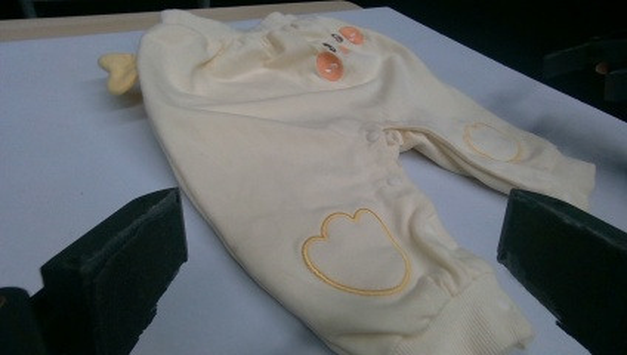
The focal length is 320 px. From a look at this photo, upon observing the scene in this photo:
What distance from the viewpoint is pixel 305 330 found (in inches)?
6.27

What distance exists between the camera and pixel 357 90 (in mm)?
321

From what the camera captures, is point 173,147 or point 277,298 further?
point 173,147

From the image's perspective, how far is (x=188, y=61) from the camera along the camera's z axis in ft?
0.880

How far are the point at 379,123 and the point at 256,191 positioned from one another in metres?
0.132

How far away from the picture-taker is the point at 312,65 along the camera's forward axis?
0.334m

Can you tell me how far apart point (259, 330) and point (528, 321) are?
6.01 inches

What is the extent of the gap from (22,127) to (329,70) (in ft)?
0.839

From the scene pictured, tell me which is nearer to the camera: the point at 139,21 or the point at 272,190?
the point at 272,190

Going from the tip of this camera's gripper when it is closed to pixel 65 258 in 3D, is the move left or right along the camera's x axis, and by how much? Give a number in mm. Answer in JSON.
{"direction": "left", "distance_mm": 50}

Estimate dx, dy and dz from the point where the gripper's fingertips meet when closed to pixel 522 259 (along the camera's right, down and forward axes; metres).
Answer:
(0.041, 0.012, -0.036)

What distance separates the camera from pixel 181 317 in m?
0.151

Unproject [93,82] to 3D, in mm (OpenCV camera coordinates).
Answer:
(-178, -77, 257)

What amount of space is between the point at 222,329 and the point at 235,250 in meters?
0.041

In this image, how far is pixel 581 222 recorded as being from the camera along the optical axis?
0.218ft

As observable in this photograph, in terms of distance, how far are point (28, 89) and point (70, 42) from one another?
0.082 metres

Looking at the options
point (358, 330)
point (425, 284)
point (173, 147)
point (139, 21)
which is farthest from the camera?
point (139, 21)

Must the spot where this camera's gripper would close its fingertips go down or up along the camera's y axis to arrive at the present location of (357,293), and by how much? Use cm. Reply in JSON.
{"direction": "down", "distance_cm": 5.3}

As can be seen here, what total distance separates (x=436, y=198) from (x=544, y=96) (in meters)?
0.347

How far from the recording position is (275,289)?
0.165 meters

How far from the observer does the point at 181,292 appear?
0.520 feet

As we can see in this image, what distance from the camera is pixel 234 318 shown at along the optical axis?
0.511 feet

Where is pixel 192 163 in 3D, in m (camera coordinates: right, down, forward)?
(-0.077, -0.009, 0.204)

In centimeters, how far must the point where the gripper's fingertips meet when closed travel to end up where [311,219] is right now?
8.7

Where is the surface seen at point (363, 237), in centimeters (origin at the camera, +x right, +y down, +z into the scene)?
(3.1, 3.7, 20.2)

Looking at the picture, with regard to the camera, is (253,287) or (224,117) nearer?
(253,287)

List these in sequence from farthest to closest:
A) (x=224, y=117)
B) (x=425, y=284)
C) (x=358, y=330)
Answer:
1. (x=224, y=117)
2. (x=425, y=284)
3. (x=358, y=330)
